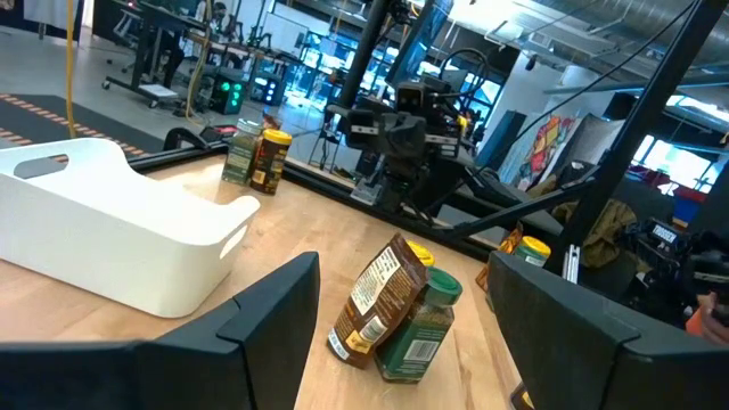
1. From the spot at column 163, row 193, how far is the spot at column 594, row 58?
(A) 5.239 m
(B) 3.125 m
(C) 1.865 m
A
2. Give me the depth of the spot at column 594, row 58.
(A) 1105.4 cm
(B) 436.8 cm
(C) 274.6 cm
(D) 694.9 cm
B
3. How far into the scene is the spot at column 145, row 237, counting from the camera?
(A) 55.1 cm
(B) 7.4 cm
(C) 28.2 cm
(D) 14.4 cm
C
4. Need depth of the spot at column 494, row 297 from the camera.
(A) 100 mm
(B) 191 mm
A
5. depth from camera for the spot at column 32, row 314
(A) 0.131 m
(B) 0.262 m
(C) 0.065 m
B
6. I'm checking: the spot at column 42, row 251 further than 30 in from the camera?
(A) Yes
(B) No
B
